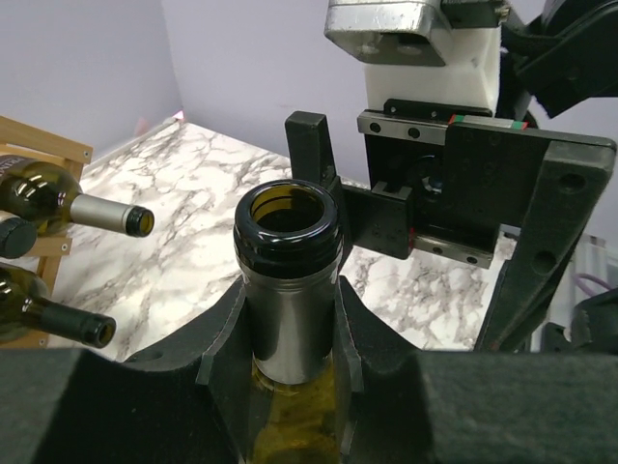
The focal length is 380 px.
**Question:** Am I right that pixel x=166, y=318 is closer to the camera than pixel x=1, y=293, or not? Answer in JSON.
**Answer:** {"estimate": false}

**Question:** camera to pixel x=534, y=302 distance pls
Measure in mm. Answer in JSON.
**Answer:** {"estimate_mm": 164}

**Question:** Camera distance of pixel x=456, y=378 in mm? Answer in JSON.
**Answer:** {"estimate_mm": 33}

**Question:** Which one is more in the foreground, pixel x=367, y=135 or pixel x=563, y=289? Answer in JSON.
**Answer:** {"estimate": "pixel x=367, y=135"}

**Question:** In three-dimensional space, how far apart are pixel x=1, y=293 and pixel x=166, y=318 in mm? Answer in JSON.
**Answer:** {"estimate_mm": 161}

**Question:** distance from camera to pixel x=312, y=191 in mm? Answer in JSON.
**Answer:** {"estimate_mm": 102}

